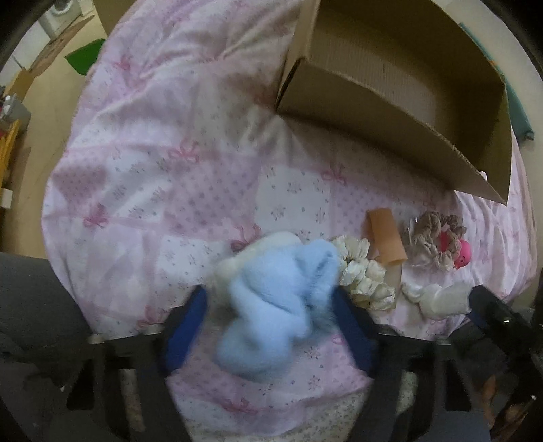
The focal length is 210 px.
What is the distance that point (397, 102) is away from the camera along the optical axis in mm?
173

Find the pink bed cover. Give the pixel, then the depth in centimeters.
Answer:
[153,163], 13.7 centimeters

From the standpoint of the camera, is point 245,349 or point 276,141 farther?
point 276,141

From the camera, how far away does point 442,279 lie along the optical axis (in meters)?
0.175

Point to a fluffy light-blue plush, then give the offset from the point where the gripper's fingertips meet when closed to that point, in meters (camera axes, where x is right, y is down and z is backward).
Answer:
(278, 303), offset (0.005, -0.003, 0.042)

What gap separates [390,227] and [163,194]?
18.3cm

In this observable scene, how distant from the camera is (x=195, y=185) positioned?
5.66 inches

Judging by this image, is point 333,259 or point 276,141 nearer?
point 333,259

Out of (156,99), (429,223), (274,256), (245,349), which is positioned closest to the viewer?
(245,349)

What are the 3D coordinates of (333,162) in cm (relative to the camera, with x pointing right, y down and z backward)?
(5.5, -5.9, -16.6)

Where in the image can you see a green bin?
[85,58]

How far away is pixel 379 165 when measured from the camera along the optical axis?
17.6 cm

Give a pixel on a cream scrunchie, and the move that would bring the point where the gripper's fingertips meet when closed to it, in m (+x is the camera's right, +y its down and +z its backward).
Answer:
(363,275), offset (0.067, -0.003, -0.004)

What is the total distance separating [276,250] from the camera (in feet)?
0.355

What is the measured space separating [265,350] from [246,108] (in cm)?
17.0

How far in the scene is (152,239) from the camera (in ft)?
0.437

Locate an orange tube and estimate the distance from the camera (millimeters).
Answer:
(385, 236), 153 millimeters

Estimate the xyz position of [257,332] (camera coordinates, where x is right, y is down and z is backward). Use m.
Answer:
(-0.005, 0.041, -0.079)

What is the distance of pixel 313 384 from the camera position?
0.396 feet

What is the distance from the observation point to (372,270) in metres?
0.143

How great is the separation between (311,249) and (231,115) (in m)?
0.121

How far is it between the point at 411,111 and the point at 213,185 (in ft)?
0.792
